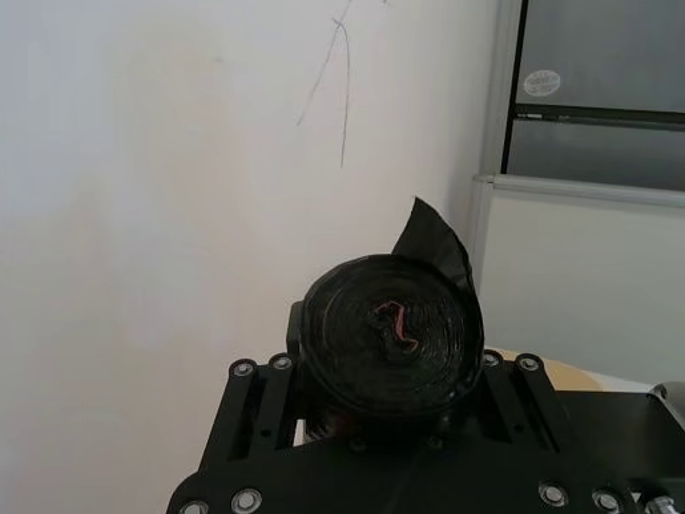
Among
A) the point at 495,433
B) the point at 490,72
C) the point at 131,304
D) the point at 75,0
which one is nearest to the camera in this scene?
the point at 495,433

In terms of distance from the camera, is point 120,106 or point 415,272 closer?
point 415,272

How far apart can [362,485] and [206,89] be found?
0.728 feet

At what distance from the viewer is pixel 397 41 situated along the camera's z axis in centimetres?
49.4

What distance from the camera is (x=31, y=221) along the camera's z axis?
0.20 meters

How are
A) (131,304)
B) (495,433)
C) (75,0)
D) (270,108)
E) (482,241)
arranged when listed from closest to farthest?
(495,433)
(75,0)
(131,304)
(270,108)
(482,241)

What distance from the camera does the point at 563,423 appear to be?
0.14m

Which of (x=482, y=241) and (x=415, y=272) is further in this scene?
(x=482, y=241)

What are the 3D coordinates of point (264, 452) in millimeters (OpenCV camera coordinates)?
(-19, 48, 129)

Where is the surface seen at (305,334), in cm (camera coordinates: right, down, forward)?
(-0.9, 1.9, 13.2)

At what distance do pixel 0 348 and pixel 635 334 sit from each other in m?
0.77

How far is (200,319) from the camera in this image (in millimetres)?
314

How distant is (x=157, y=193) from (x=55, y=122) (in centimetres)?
6.3

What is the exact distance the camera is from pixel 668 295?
70.9 centimetres

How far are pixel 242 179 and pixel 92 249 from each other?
10.5 centimetres

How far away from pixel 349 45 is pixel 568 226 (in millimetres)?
471

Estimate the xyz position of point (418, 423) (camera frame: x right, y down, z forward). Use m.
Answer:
(0.017, 0.038, 0.119)

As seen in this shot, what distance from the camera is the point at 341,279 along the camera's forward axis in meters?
0.14

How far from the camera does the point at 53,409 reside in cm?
23.7

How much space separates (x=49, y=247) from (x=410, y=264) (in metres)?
0.15

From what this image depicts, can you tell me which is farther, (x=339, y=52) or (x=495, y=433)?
(x=339, y=52)

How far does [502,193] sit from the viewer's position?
0.75m

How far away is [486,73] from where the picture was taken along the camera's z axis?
36.69 inches
